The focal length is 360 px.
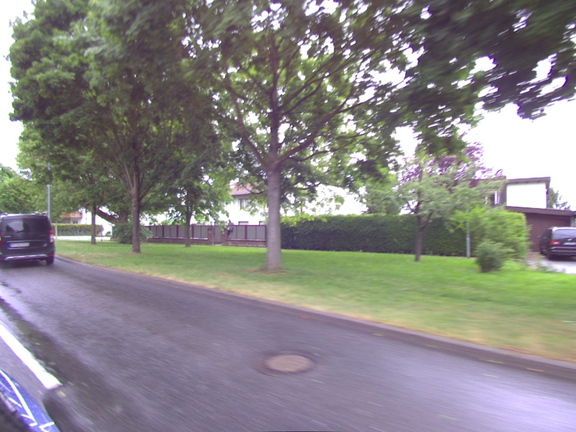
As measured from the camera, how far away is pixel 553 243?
711 inches

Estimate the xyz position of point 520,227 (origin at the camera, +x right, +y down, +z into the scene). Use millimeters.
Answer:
(8452, 397, 12728)

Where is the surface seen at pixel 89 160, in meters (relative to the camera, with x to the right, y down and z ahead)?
(-12.03, -3.32, 22.31)

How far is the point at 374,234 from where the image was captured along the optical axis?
23.6 metres

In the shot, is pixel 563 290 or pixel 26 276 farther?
pixel 26 276

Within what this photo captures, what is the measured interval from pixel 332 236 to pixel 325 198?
3.45 metres

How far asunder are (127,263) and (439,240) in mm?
17060

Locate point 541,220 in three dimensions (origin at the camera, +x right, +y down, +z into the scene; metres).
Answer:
(16.53, 0.26, 22.70)

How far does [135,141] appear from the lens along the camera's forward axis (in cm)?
1659

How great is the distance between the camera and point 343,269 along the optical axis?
11.3 metres

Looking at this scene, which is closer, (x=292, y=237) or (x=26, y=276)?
(x=26, y=276)

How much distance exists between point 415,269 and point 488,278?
2.54 m

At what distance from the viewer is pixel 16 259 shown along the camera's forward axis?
11.3 metres

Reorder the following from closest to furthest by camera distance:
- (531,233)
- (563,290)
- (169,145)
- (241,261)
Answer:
(563,290), (531,233), (241,261), (169,145)

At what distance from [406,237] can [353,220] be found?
3.95 meters

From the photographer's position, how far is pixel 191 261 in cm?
1361

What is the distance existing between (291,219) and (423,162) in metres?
9.84

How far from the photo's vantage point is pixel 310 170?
12410 millimetres

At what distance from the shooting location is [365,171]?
12.5m

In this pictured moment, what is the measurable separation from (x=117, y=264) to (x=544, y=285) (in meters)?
12.2

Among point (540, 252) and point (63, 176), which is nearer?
point (540, 252)

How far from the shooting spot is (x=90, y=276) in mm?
10155

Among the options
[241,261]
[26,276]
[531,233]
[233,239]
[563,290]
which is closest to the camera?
[563,290]
